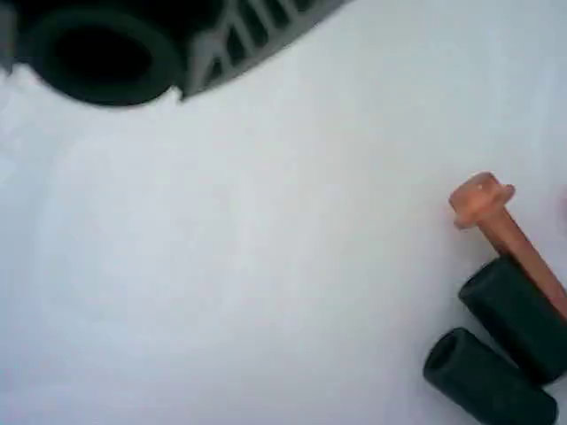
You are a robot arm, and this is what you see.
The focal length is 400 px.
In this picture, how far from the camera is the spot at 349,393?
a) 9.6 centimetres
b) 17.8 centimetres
b
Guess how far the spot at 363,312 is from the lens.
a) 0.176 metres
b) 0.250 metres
a
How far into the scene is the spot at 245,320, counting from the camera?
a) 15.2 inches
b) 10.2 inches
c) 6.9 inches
c
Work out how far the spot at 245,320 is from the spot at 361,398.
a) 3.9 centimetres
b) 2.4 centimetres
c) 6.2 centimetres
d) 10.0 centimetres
c
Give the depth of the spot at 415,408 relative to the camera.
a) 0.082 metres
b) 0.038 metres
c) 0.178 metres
c
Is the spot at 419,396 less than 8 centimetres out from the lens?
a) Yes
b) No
b
